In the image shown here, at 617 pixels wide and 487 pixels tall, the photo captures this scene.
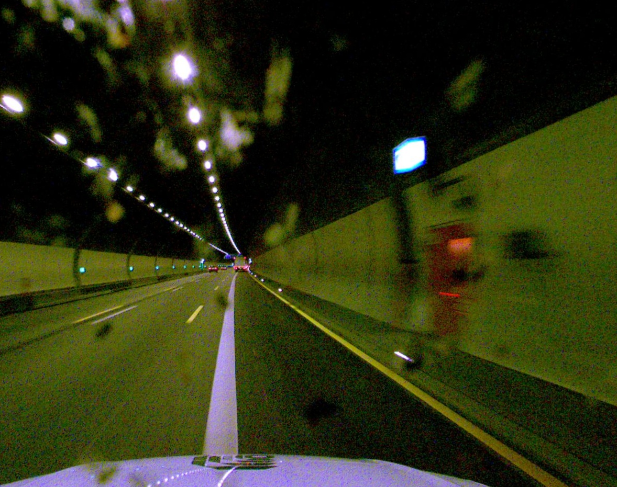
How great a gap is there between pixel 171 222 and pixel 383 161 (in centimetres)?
5476

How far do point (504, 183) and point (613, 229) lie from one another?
2.08 metres

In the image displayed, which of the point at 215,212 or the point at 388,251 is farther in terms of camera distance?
the point at 215,212

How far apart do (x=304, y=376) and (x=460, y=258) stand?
159 inches

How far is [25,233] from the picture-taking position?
91.6 ft

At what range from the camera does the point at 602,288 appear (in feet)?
19.4

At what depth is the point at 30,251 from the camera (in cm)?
2937

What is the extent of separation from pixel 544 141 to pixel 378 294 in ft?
24.5

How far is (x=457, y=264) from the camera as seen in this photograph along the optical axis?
9.39 metres

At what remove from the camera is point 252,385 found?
252 inches

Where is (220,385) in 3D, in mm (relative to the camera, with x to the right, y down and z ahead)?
(-1209, 1872, 6599)

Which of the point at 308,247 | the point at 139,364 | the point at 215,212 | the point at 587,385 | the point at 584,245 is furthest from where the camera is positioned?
the point at 215,212

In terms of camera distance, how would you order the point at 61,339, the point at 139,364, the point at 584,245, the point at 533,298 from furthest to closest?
the point at 61,339 > the point at 139,364 > the point at 533,298 > the point at 584,245

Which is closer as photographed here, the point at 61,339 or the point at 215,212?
the point at 61,339

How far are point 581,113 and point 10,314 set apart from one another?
16.2 metres

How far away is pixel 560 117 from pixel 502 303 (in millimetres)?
2653

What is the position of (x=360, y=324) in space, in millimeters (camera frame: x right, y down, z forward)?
(1088, 1878, 12145)

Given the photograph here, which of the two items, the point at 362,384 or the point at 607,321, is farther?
the point at 362,384

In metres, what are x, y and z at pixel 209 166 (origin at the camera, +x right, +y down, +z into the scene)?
(-6.19, -4.60, 30.20)

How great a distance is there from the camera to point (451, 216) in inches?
376

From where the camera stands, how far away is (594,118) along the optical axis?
230 inches

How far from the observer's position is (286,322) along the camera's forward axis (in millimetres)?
13406

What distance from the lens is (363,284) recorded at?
50.8 feet
